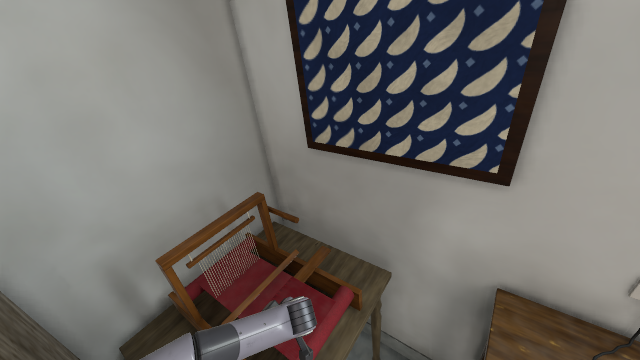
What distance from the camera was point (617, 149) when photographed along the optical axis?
0.553 meters

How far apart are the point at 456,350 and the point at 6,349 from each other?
147.0 cm

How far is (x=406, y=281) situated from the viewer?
1.147 meters

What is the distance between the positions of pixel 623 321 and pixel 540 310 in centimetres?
17.7

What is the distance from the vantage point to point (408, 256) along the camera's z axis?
3.500ft

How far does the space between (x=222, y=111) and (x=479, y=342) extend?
1.433 meters

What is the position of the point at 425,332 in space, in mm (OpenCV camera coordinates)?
(510, 738, 1239)

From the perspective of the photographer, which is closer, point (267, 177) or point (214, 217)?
point (214, 217)

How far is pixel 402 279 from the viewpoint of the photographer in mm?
1156

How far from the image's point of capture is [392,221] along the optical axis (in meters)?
1.028

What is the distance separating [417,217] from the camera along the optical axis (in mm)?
947

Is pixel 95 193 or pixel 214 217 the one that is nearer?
pixel 95 193

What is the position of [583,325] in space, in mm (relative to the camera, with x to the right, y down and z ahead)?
(764, 422, 742)

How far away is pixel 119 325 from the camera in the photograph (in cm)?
92.3

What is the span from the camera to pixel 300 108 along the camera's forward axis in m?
1.031

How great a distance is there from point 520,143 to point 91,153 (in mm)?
1173

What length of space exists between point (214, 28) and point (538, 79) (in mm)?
1024

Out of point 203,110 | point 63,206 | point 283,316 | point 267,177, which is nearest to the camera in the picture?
point 283,316

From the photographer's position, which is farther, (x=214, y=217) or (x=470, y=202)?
(x=214, y=217)

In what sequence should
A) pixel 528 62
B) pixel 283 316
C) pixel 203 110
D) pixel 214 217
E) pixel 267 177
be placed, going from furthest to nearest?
pixel 267 177, pixel 214 217, pixel 203 110, pixel 528 62, pixel 283 316

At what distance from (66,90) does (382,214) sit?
106.8 centimetres

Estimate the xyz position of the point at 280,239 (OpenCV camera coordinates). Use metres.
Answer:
(-0.203, 0.306, 1.316)

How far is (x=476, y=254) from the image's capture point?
34.46 inches
